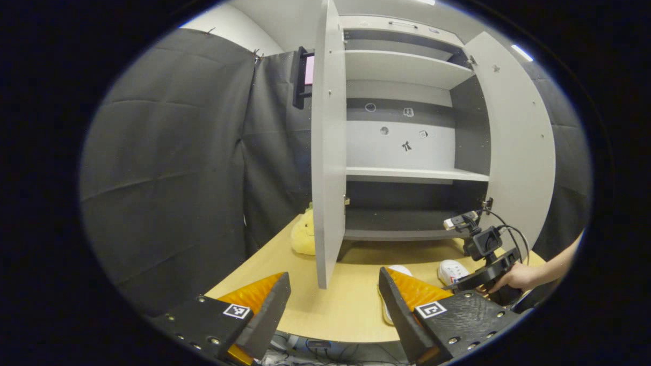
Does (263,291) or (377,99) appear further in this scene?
(377,99)

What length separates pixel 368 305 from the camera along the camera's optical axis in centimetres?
34.6

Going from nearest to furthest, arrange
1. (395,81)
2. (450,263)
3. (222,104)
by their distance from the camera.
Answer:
(450,263) < (395,81) < (222,104)

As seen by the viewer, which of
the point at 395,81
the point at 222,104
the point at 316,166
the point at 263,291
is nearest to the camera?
the point at 263,291

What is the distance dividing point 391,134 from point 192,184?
3.227 feet

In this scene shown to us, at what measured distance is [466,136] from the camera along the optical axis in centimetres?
47.2

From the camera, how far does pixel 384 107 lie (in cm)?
60.0

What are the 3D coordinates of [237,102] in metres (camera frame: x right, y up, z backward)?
(-0.503, 0.523, -0.787)

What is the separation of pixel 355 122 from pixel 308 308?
2.443 ft

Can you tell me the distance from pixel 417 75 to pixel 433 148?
1.168 feet

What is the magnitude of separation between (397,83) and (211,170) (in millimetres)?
1054

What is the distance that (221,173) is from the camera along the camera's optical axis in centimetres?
83.2

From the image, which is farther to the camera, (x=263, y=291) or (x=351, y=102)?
(x=351, y=102)

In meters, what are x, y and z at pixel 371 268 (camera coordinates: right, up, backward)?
(0.154, -0.323, -0.493)

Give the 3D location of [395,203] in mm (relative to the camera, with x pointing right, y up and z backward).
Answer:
(306, -99, -701)

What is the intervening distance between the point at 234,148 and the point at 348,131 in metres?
0.641

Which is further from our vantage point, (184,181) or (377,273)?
(184,181)

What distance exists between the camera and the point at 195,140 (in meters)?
0.701

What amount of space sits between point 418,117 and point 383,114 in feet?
0.495

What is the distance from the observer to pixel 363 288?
1.348 feet

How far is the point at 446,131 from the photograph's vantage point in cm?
56.9

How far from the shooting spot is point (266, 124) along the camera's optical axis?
87.7 centimetres

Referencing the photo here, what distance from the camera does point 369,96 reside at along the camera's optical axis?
59.8cm
